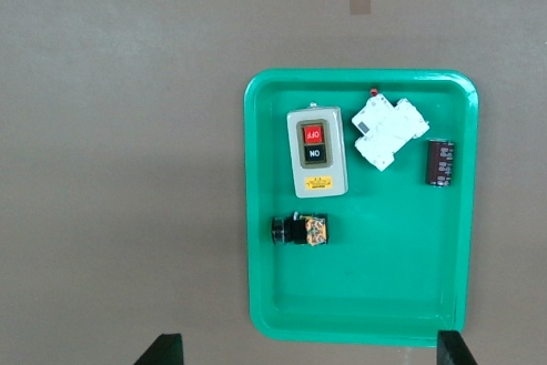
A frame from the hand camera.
Q1. Check whether the end effector's approach axis comes within 2 in of the green tray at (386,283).
A1. No.

Q2. how far do the fingers have to go forward to get to the green tray
Measure in inches. Number only.
A2. 14.7

